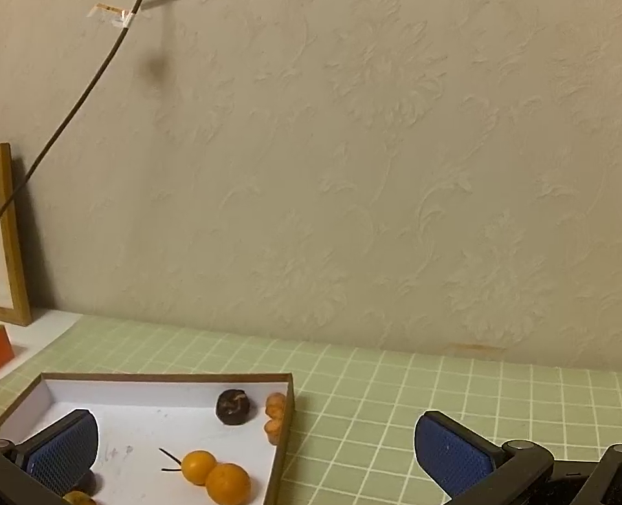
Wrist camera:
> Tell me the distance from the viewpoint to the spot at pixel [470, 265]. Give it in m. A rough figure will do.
0.55 meters.
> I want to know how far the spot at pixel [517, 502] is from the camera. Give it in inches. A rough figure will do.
3 inches.
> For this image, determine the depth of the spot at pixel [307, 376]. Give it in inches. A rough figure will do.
22 inches.
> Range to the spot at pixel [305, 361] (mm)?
590 millimeters.
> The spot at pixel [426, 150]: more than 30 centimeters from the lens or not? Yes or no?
Yes.
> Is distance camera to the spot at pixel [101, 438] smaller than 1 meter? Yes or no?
Yes.
